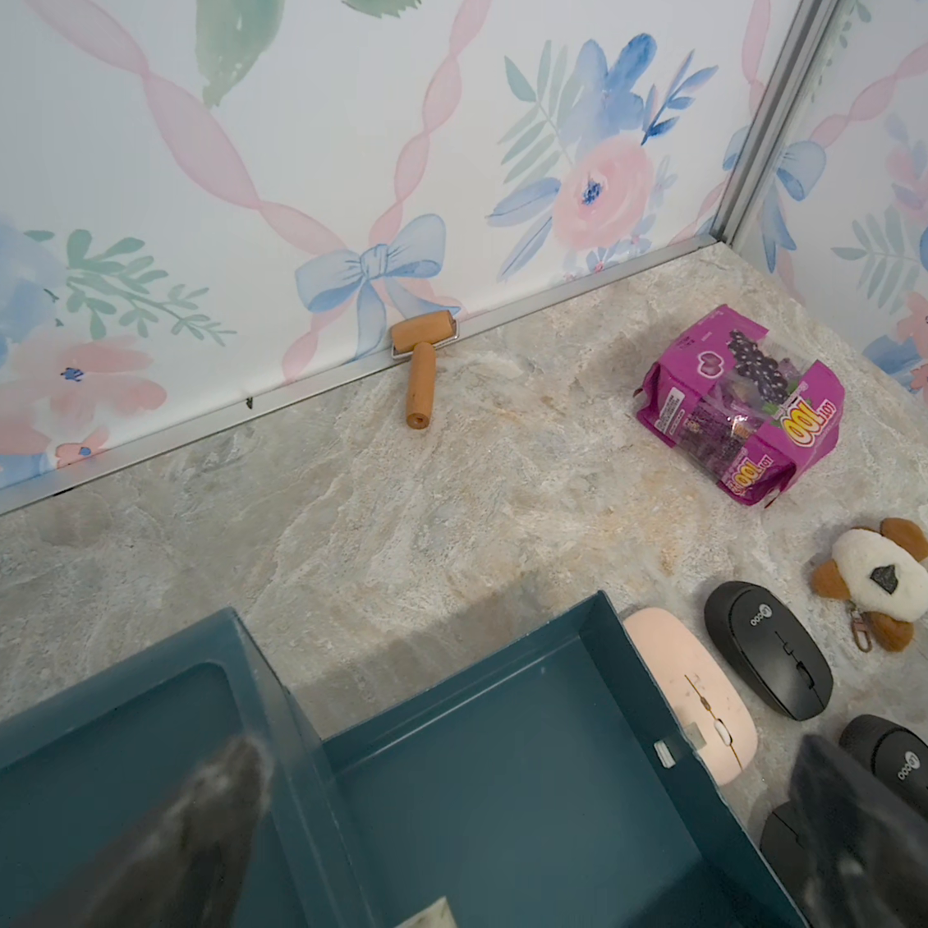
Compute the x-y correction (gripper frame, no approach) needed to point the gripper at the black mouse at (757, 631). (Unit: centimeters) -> 16.0 cm right; 19.8 cm down
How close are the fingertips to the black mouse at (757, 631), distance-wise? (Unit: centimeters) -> 34.1 cm
